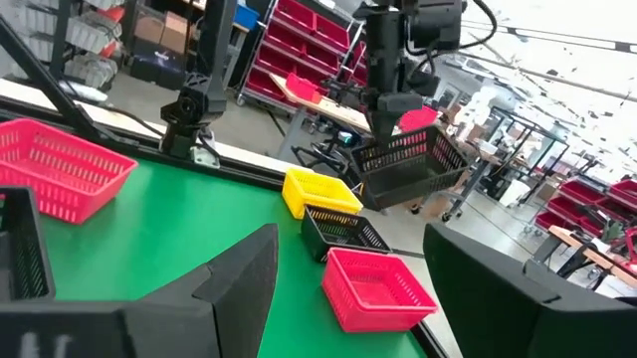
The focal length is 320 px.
Query: i need the depth for the spot at pixel (293, 280)
Measure in feet.
Result: 1.5 feet.
Query: What's the depth to the resting black basket at (342, 231), in feet?
Result: 2.1 feet.
Query: Between the resting black basket at (342, 231) and the spot at pixel (64, 72), what's the distance, in feet?
Result: 8.0 feet.
Query: How far from the camera would you say the spot at pixel (561, 60) is, in feet?
Result: 13.0 feet.
Query: What's the range from the camera to the spot at pixel (64, 72), in feet?
Result: 7.0 feet.
Query: The spot at pixel (436, 277) — depth, in feet?
Result: 0.3 feet.
Query: Give the 3D distance separating the spot at pixel (127, 219) and the spot at pixel (436, 277). Measure in feet.
Result: 1.4 feet.
